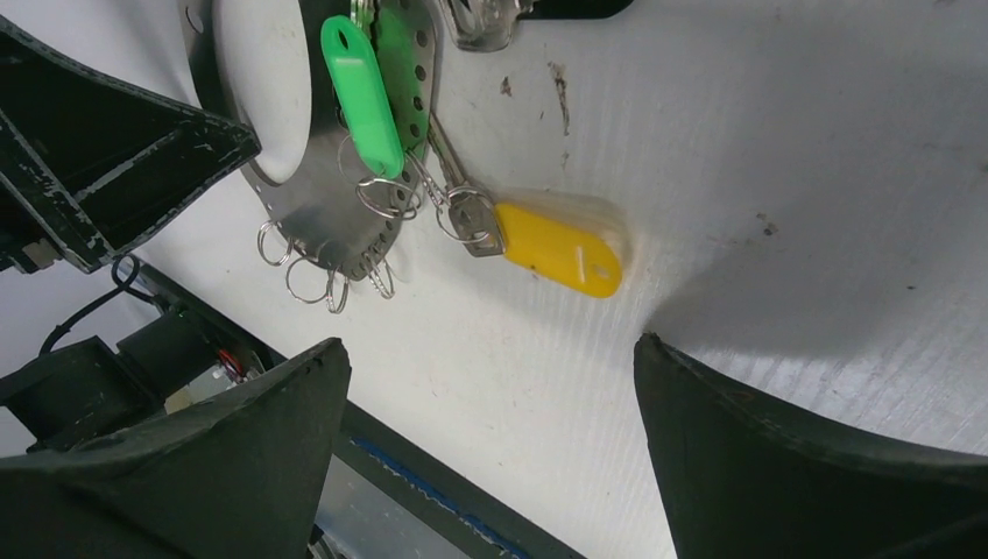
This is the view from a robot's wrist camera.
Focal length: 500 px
(1) If each object's y is its pixel distance from the top edge of the image, which is farther from zero, the green tag near x=347, y=51 or the yellow tag near x=550, y=247?
Solution: the yellow tag
(2) In a left-right flipped copy of this picture, which side would the green tag near x=347, y=51 be on relative to the yellow tag near x=550, y=247, left or right?
Solution: right
(3) Scanning the image from right to left, would you reach the green tag near x=347, y=51 after or before the gripper?
Solution: after
